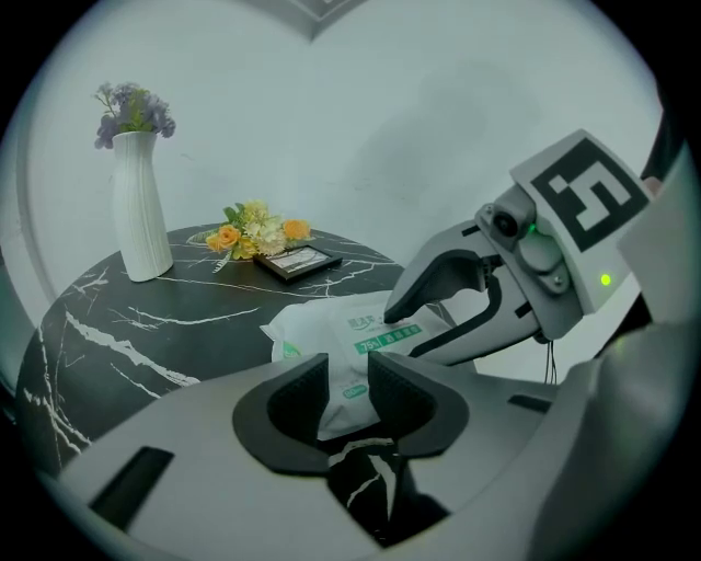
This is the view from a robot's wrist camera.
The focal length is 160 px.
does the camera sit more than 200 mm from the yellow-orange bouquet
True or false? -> true
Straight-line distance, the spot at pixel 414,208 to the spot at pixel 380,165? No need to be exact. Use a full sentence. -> The spot at pixel 414,208 and the spot at pixel 380,165 sit about 164 mm from each other.
